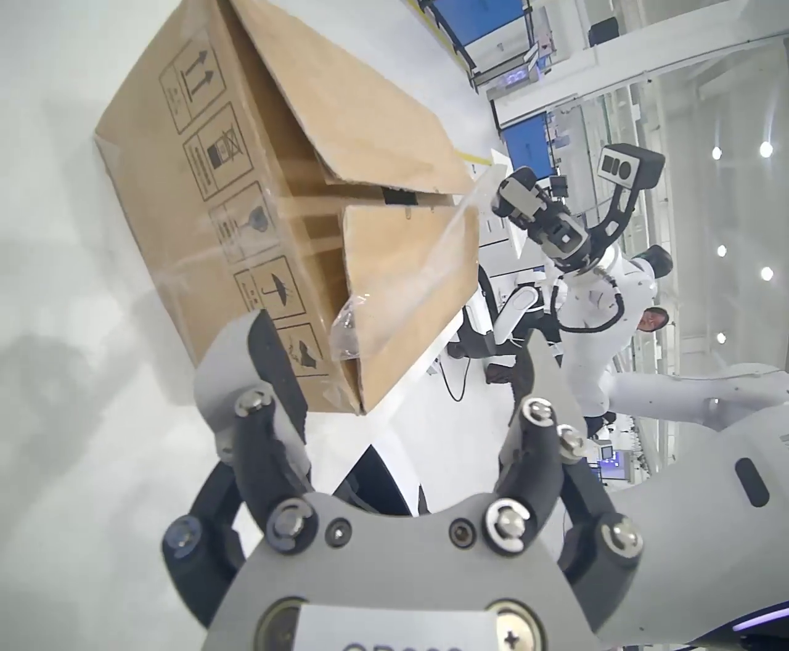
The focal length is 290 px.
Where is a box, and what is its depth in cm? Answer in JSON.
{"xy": [280, 179], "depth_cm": 14.3}
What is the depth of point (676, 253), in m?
5.27
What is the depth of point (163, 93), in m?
0.15
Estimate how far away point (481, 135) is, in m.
4.24
